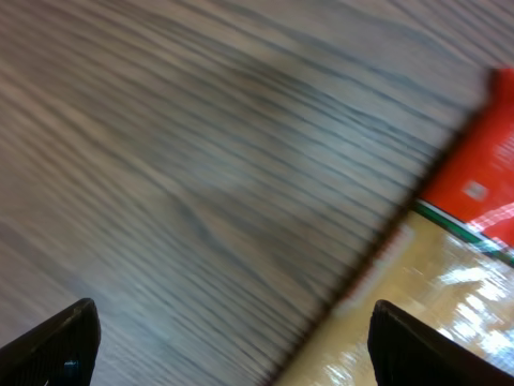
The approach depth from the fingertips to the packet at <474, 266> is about 6.0 centimeters.
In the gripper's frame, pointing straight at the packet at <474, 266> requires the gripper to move down.
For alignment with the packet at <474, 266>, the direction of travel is right.
